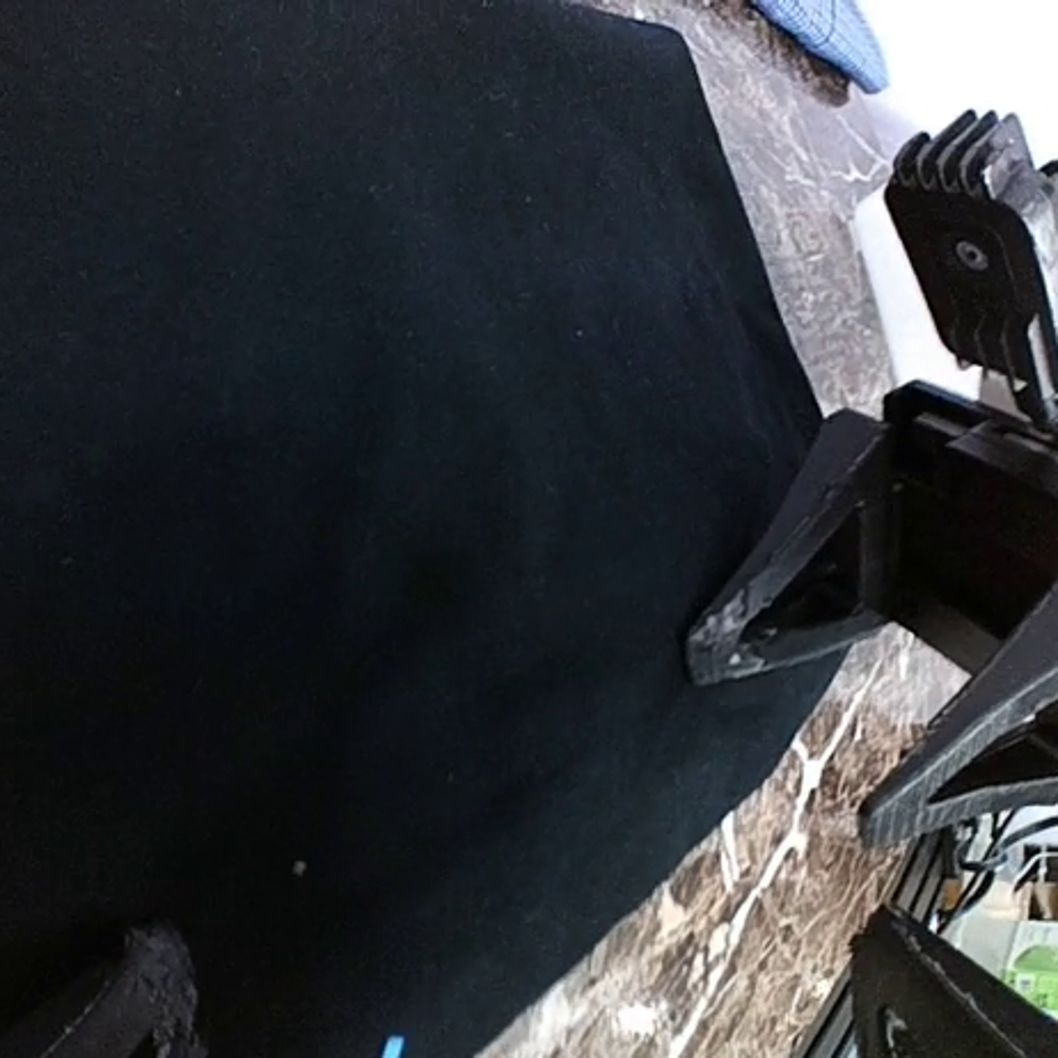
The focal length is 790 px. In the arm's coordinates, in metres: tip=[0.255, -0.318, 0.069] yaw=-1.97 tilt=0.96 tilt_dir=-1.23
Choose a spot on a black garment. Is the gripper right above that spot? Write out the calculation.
Black garment: pixel (305, 406)
Spot straight below the gripper: (348, 908)
Gap right in the image: about -0.008 m
Gap up in the image: about 0.084 m
Image right, in the arm's axes = (cos(yaw), sin(yaw)) = (cos(-1.97), sin(-1.97)) = (-0.389, -0.921)
Image up, in the arm's axes = (-sin(yaw), cos(yaw)) = (0.921, -0.389)
Move = gap right * image right + gap up * image up = -0.008 * (-0.389, -0.921) + 0.084 * (0.921, -0.389) = (0.080, -0.025) m
Goal = tip + move = (0.255, -0.318) + (0.080, -0.025) = (0.335, -0.343) m
Length of the move = sqrt(0.080^2 + (-0.025)^2) = 0.084 m
Lined up (within 0.02 m)? 0.084 >= 0.02, so no
